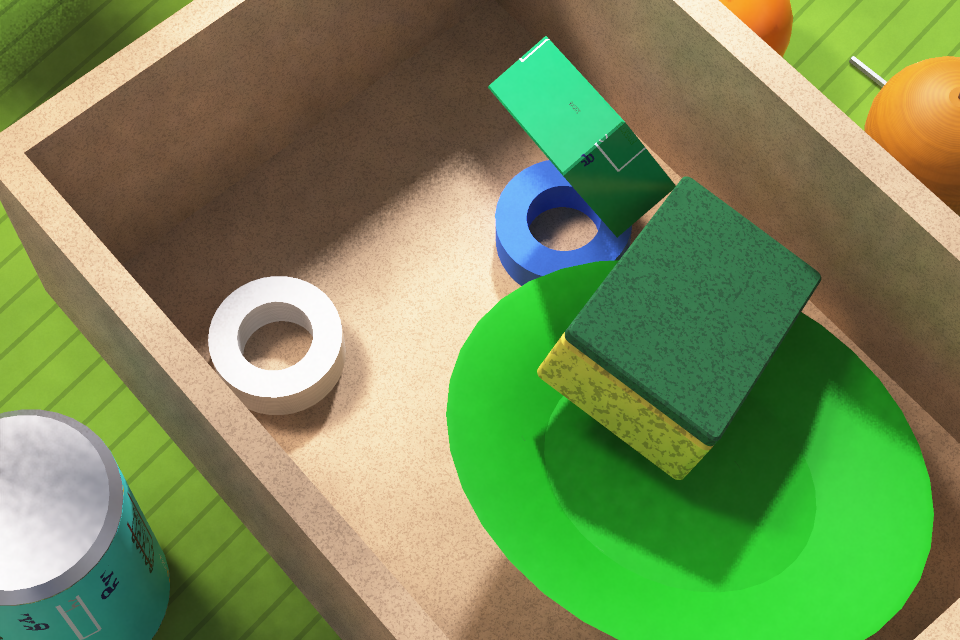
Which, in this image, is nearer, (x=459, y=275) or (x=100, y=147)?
(x=100, y=147)

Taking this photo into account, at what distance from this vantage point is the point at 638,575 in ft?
2.249

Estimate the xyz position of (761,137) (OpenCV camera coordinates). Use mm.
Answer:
(113, -73, 764)

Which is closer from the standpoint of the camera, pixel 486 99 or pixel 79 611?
pixel 79 611

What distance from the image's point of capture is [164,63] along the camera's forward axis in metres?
0.748

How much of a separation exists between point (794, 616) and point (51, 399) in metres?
0.331

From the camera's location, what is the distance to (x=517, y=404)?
0.718m

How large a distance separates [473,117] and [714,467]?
0.223m

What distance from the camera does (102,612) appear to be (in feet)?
2.304

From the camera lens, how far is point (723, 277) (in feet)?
2.380

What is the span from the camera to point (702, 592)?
687 millimetres

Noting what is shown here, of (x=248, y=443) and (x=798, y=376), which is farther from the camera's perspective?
(x=798, y=376)

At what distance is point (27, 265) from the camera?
84.1 centimetres

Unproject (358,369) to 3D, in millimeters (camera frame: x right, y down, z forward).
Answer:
(-52, 21, 813)

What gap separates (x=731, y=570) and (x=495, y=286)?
0.189m

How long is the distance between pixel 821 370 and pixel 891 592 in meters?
0.106

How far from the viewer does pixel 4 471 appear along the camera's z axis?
26.80 inches
